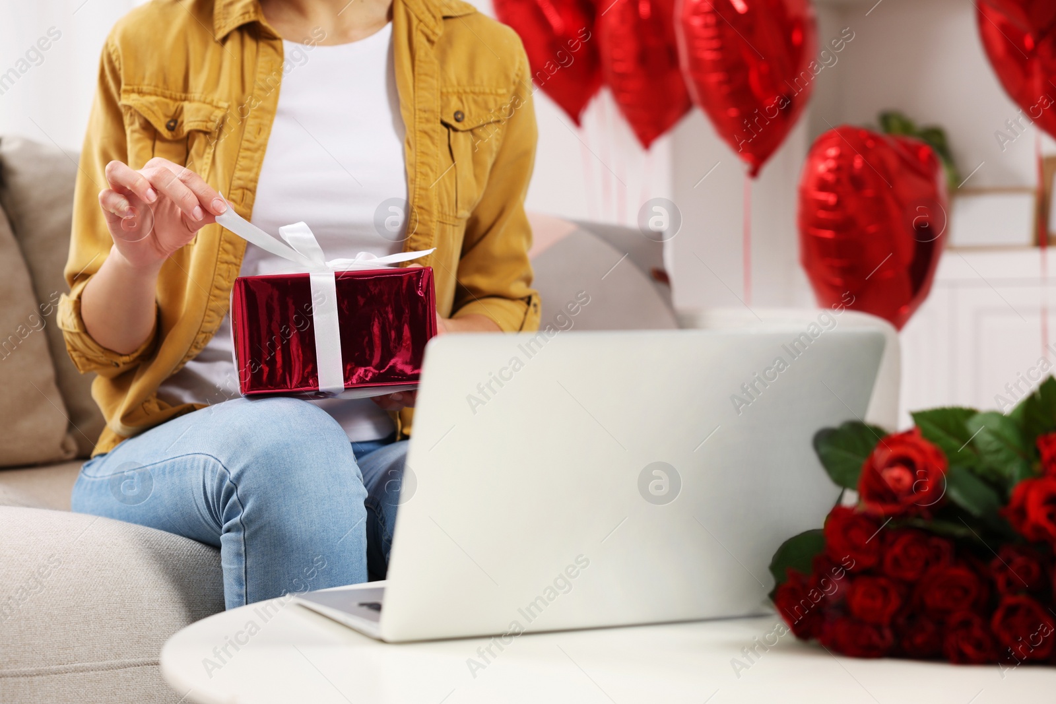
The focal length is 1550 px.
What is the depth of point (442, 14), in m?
1.88
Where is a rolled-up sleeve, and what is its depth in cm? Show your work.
Pixel: (96, 226)
Opposite edges: (90, 369), (109, 42)
Span in pixels = sqrt((109 - 90)**2 + (369 - 42)**2) = 328 px
Real span ~ 36.0 cm
Depth = focal length * real span / span in pixels = 1550 * 36.0 / 328 = 170.1 cm
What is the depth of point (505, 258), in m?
1.92
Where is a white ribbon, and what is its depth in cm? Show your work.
Pixel: (320, 284)
Opposite edges: (230, 204), (343, 390)
Span in pixels = sqrt((343 - 230)**2 + (390 - 204)**2) = 218 px
Real span ~ 20.9 cm
Depth = focal length * real span / span in pixels = 1550 * 20.9 / 218 = 148.6 cm
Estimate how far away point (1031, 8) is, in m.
2.47
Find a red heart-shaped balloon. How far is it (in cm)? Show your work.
Pixel: (872, 221)
Opposite edges: (864, 130), (881, 316)
Span in pixels = sqrt((881 - 864)**2 + (316 - 130)**2) = 187 px
Real span ~ 33.9 cm
Depth = focal length * real span / span in pixels = 1550 * 33.9 / 187 = 281.0 cm
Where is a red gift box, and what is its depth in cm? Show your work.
Pixel: (329, 320)
Opposite edges: (231, 303), (430, 337)
Span in pixels = sqrt((430 - 231)**2 + (337 - 303)**2) = 202 px
Real span ~ 19.6 cm
Depth = focal length * real span / span in pixels = 1550 * 19.6 / 202 = 150.4 cm
